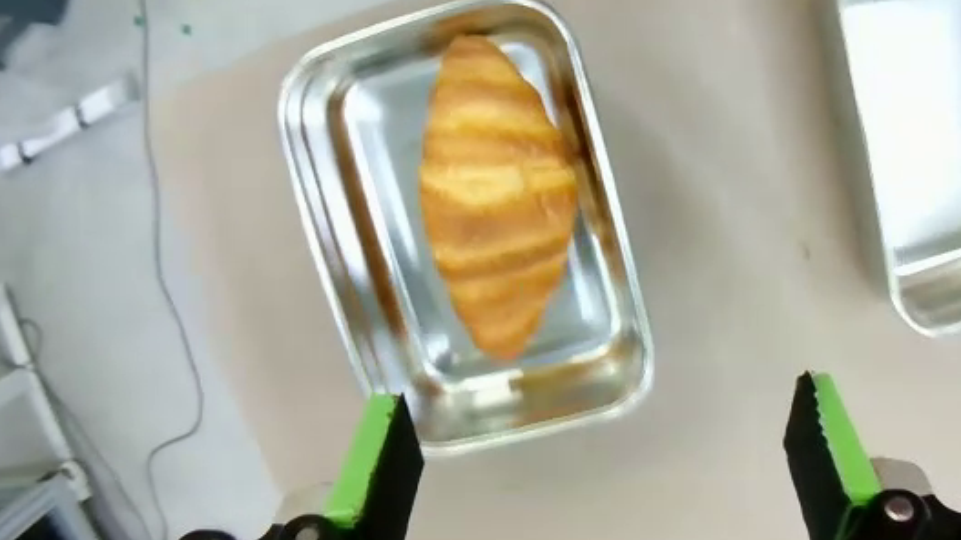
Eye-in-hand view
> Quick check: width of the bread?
0.068 m
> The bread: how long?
0.129 m
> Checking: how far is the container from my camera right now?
0.276 m
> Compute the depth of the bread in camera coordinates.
0.269 m
